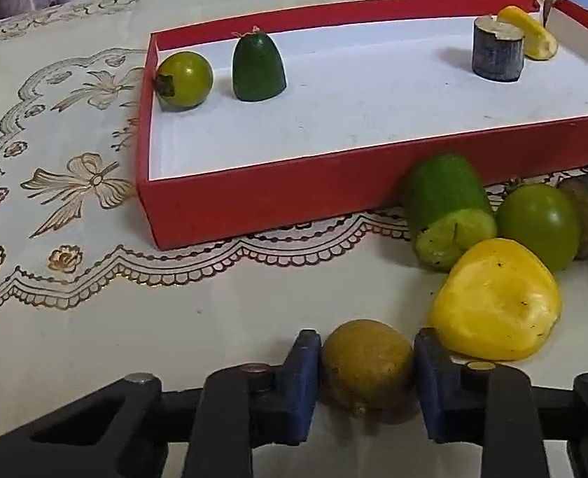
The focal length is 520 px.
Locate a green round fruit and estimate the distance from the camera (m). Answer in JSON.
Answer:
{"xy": [539, 222], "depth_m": 0.178}

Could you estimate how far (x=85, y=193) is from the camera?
0.839 ft

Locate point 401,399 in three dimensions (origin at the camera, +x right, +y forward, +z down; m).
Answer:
(0.029, 0.140, 0.045)

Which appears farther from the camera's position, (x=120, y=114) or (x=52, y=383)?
(x=120, y=114)

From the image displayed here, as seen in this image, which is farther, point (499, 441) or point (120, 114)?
point (120, 114)

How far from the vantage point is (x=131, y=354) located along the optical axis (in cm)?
18.1

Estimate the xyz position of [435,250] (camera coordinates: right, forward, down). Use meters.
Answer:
(0.053, 0.191, 0.005)

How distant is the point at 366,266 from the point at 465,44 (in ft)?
0.796

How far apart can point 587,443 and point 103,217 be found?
0.729ft

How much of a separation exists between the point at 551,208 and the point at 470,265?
43 mm

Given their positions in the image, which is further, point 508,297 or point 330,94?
point 330,94

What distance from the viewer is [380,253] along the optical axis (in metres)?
0.210

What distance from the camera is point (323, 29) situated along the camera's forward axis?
0.355 meters

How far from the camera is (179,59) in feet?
0.962

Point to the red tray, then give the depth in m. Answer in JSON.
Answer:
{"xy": [301, 197], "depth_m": 0.212}

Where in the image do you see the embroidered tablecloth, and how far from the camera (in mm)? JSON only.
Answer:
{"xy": [21, 284], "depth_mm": 211}

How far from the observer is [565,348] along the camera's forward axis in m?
0.163

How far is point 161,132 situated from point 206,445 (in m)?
0.241

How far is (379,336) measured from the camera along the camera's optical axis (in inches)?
5.54

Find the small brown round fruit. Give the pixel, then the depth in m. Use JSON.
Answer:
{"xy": [367, 367], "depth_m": 0.135}

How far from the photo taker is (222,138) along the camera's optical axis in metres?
0.280
